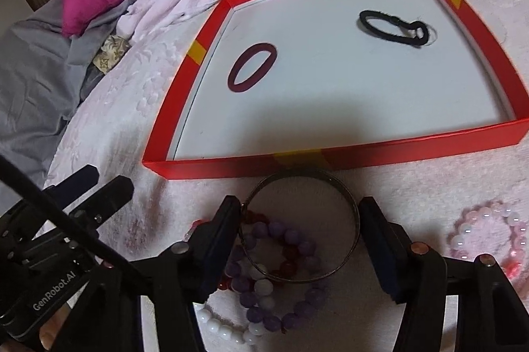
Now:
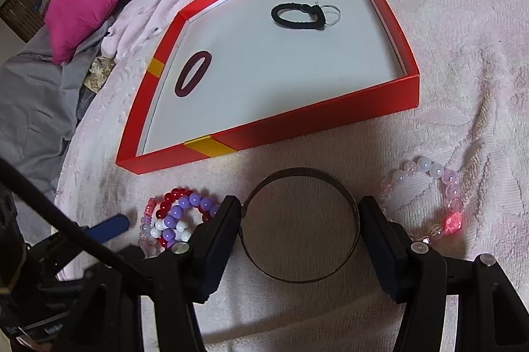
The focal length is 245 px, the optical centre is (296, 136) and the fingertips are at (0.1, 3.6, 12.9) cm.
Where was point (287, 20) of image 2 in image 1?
[378, 29]
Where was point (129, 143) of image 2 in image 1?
[161, 140]
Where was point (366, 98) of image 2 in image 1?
[487, 134]
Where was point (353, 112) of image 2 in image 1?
[471, 145]
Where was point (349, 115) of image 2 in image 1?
[468, 147]
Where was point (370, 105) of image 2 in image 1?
[486, 140]
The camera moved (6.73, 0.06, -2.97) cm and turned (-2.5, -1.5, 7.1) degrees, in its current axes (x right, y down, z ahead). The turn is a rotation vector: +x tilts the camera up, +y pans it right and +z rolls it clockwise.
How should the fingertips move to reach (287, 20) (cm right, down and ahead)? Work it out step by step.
In image 1: (378, 29)
Lens distortion: too large to triangulate
Estimated depth ≈ 20.3 cm
Right of the camera ≈ -0.8 cm
Down from the camera ≈ -10.4 cm
Offset = (right, down, depth) - fingertips = (-0.8, -10.4, 20.3) - (0.1, 3.6, 12.9) = (-0.9, -14.0, 7.4) cm
Would closing now pinch that exact spot? no
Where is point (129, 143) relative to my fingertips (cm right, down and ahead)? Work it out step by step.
In image 1: (161, 140)
Lens distortion: too large to triangulate
Estimated depth ≈ 21.4 cm
Right of the camera ≈ -17.5 cm
Down from the camera ≈ 0.8 cm
Offset = (right, down, depth) - fingertips = (-17.5, 0.8, 21.4) - (0.1, 3.6, 12.9) = (-17.6, -2.8, 8.5) cm
Would closing now pinch that exact spot? no
